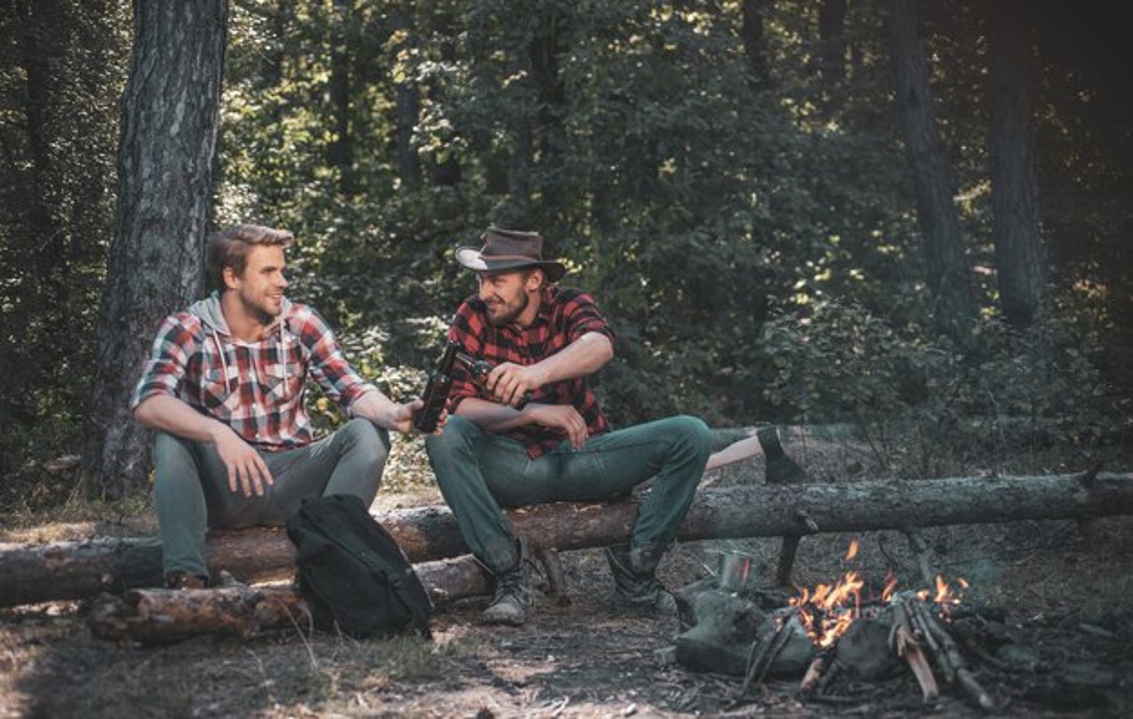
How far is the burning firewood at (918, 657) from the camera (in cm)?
474.2
